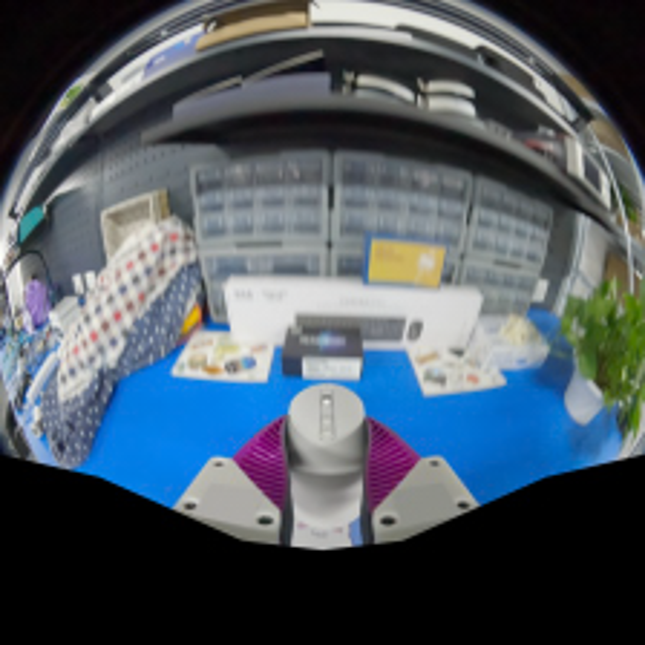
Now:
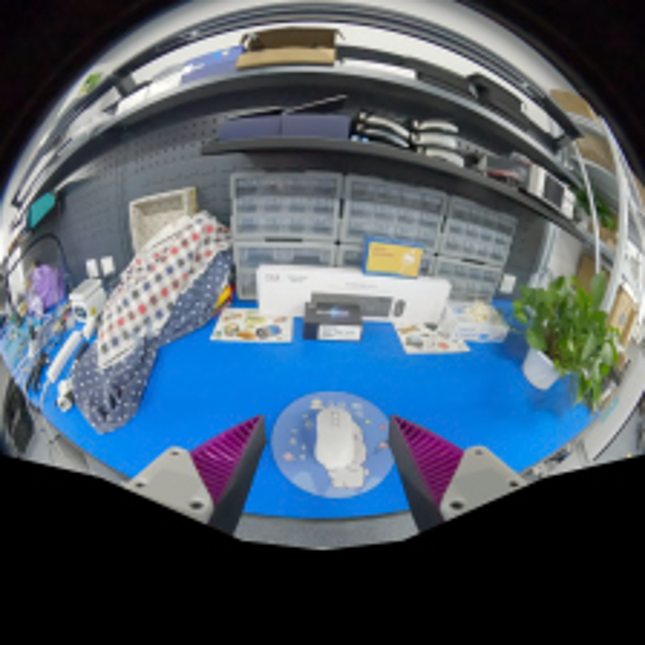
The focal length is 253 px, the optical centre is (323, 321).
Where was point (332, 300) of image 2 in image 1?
[323, 323]
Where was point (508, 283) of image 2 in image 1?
[540, 290]
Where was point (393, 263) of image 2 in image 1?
[404, 269]
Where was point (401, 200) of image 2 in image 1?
[412, 183]
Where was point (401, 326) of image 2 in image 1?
[418, 354]
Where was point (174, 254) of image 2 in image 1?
[129, 270]
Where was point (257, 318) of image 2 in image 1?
[230, 346]
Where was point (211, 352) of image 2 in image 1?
[172, 389]
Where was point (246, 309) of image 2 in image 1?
[219, 334]
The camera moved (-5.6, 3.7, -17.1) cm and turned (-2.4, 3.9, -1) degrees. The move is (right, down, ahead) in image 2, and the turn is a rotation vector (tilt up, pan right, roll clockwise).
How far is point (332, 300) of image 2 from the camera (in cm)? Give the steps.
In image 1: (323, 323)
Lens distortion: small
Without the rotation = (323, 323) rotated by (2.4, -3.9, 1) degrees = (306, 312)
Parallax in x = 306 - 332 = -26 px
Pixels from centre = 306 - 323 = -17 px
Depth = (focal length * move right - pixels from centre * move ahead) / parallax = (253 * (-5.6) - (-17) * (-17.1)) / (-26) = (-1416.8 - 290.7) / (-26) = -1707.5 / (-26) = 65.7 cm
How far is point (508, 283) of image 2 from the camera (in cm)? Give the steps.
In image 1: (540, 290)
Lens distortion: too large to triangulate
Depth by eye ≈ 86.3 cm
